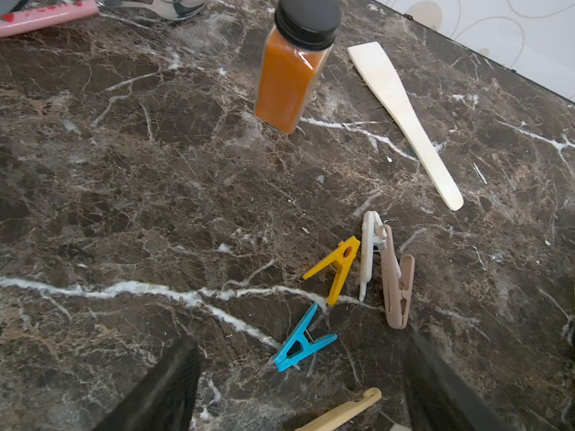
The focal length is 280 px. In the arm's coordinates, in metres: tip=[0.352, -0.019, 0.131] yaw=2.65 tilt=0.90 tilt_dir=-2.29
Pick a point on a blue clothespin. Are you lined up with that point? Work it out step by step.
Blue clothespin: at (283, 361)
Going straight down, the gripper lands at: (255, 335)
Gap right in the image ≈ 0.020 m
Gap up in the image ≈ -0.016 m
Image right, in the arm's axes = (cos(yaw), sin(yaw)) = (cos(2.65), sin(2.65)) = (-0.882, 0.472)
Image up, in the arm's axes = (-sin(yaw), cos(yaw)) = (-0.472, -0.882)
Move = gap right × image right + gap up × image up = 0.020 × (-0.882, 0.472) + (-0.016) × (-0.472, -0.882) = (-0.010, 0.024) m
Target = tip + move = (0.352, -0.019) + (-0.010, 0.024) = (0.342, 0.005) m
Distance to move = √((-0.010)² + 0.024²) = 0.026 m
Lined up (within 0.02 m)? 0.026 ≥ 0.02, so no
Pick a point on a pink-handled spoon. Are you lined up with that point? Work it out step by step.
Pink-handled spoon: at (176, 4)
Going straight down, the gripper lands at: (255, 335)
Gap right in the image ≈ -0.096 m
Gap up in the image ≈ 0.280 m
Image right, in the arm's axes = (cos(yaw), sin(yaw)) = (cos(2.65), sin(2.65)) = (-0.882, 0.472)
Image up, in the arm's axes = (-sin(yaw), cos(yaw)) = (-0.472, -0.882)
Move = gap right × image right + gap up × image up = -0.096 × (-0.882, 0.472) + 0.280 × (-0.472, -0.882) = (-0.047, -0.292) m
Target = tip + move = (0.352, -0.019) + (-0.047, -0.292) = (0.305, -0.311) m
Distance to move = √((-0.047)² + (-0.292)²) = 0.296 m
Lined up (within 0.02 m)? 0.296 ≥ 0.02, so no
